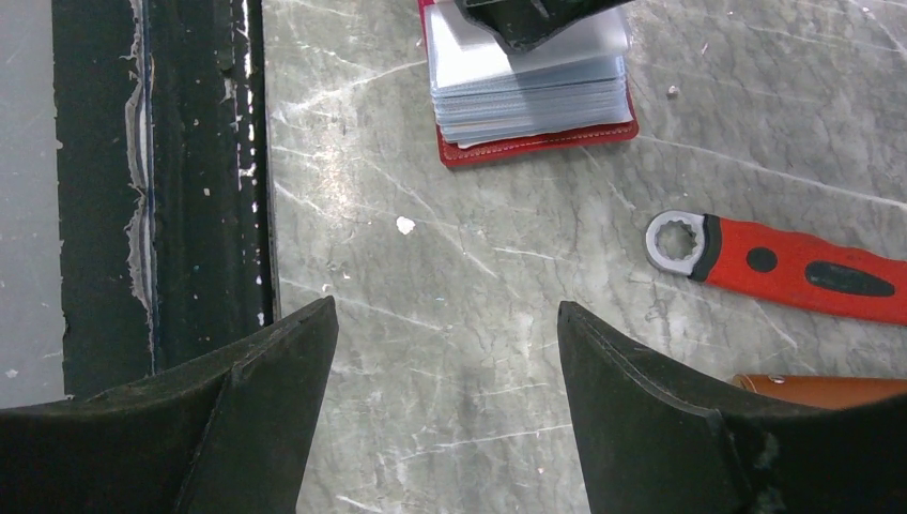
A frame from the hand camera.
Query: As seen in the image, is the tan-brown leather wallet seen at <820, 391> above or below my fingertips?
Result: Below.
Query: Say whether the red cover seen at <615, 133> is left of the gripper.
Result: No.
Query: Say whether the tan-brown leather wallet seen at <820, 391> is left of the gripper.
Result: No.
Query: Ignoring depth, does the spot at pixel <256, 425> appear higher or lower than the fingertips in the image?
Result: Lower.
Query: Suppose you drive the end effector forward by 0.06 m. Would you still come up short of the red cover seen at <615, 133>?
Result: Yes.
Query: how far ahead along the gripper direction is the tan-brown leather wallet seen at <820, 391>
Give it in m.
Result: 0.009 m.
